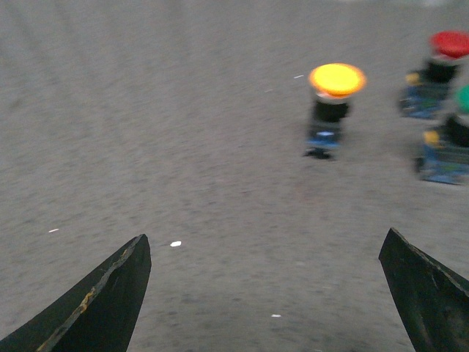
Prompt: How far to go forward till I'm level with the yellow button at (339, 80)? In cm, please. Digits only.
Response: 17.0

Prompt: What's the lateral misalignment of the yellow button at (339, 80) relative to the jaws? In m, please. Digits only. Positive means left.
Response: -0.077

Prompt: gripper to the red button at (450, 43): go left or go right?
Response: right

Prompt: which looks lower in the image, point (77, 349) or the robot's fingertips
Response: point (77, 349)

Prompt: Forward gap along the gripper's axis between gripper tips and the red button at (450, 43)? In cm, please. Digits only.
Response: 22.1

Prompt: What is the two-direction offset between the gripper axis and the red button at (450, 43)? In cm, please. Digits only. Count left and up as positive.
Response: (-19.3, 4.2)

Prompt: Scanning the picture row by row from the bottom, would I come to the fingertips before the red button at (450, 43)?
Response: yes

